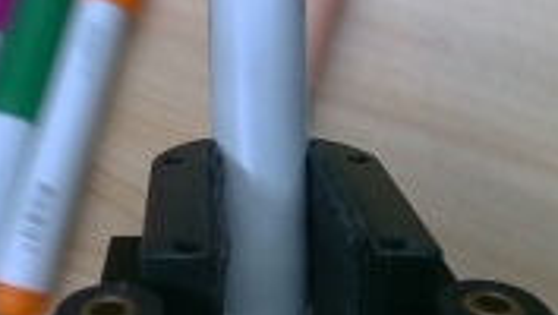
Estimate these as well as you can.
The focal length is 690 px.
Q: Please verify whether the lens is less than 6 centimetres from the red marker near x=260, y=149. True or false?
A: false
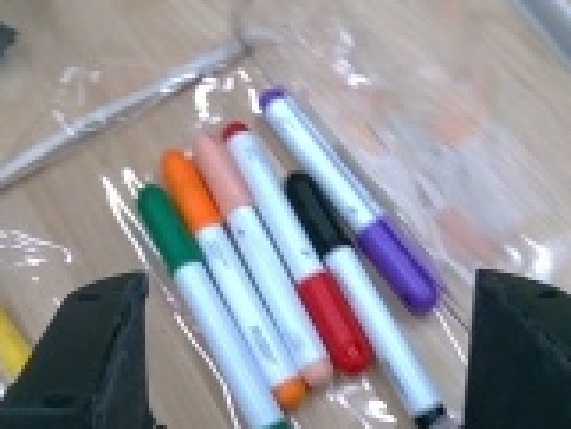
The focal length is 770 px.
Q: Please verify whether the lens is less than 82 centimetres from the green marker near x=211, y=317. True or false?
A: true
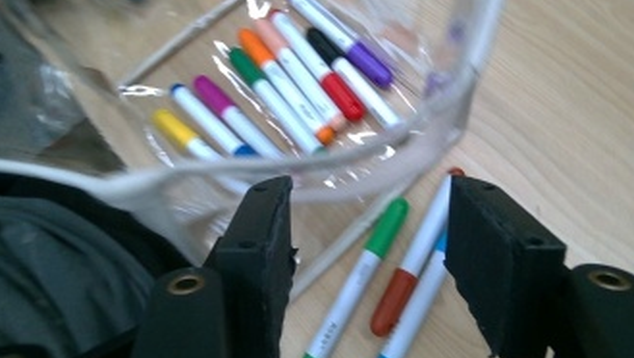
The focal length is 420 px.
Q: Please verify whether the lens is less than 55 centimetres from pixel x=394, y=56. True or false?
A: true
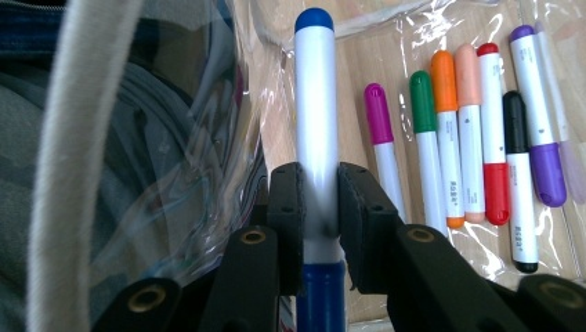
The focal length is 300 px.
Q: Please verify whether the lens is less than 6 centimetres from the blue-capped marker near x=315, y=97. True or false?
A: false
